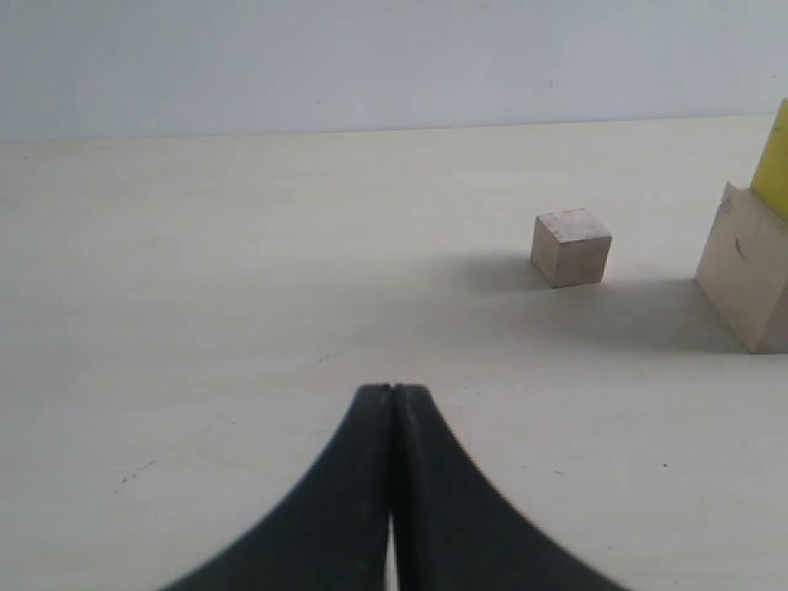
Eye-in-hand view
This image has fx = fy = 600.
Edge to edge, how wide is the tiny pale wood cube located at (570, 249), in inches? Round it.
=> 2 inches.
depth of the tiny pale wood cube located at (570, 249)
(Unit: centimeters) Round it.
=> 42 centimeters.
